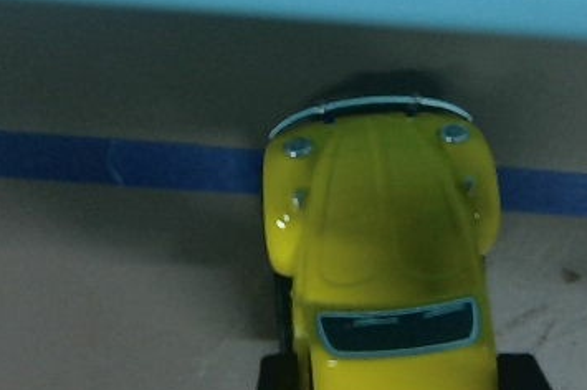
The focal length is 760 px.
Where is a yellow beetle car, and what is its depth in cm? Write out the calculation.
Location: (379, 184)
Opposite edges: (289, 313), (487, 305)
Size in pixels = √((487 - 289)² + (313 - 305)²) = 198 px
True size ≈ 3.7 cm
Depth = focal length · true size / size in pixels = 760 · 3.7 / 198 = 14.2 cm
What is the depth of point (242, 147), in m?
0.169
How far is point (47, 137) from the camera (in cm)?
16.5
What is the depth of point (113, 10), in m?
0.162
